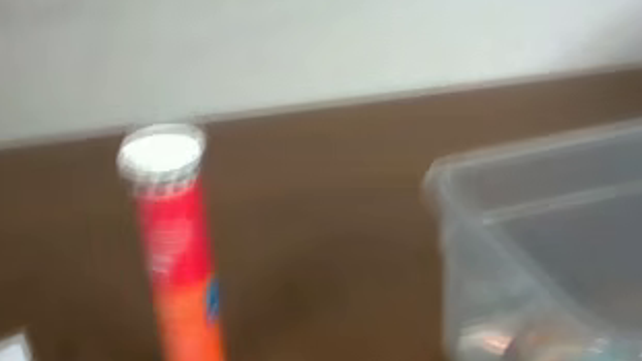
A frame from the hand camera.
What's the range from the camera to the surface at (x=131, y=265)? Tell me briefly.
Roughly 42.3 centimeters.

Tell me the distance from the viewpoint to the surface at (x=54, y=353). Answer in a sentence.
It's roughly 35.0 centimeters from the lens.

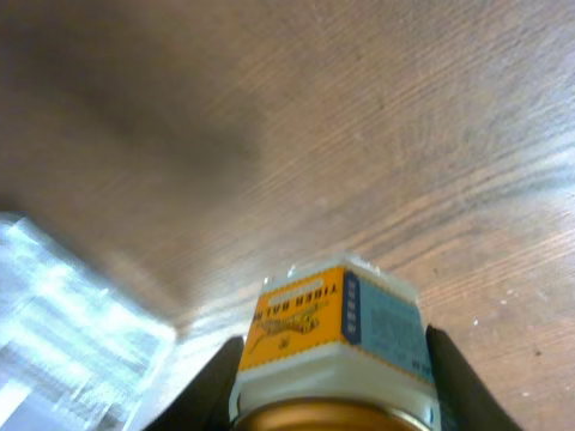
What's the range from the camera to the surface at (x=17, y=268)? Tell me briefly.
Roughly 16.8 centimeters.

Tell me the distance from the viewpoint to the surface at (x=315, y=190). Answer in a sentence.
It's roughly 15.8 centimeters from the lens.

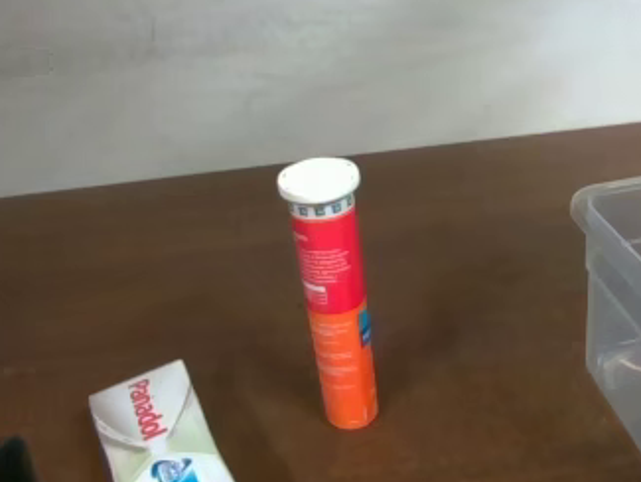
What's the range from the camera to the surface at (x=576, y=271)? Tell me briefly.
Roughly 41.6 centimeters.

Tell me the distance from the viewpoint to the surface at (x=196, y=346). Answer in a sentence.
It's roughly 40.5 centimeters from the lens.

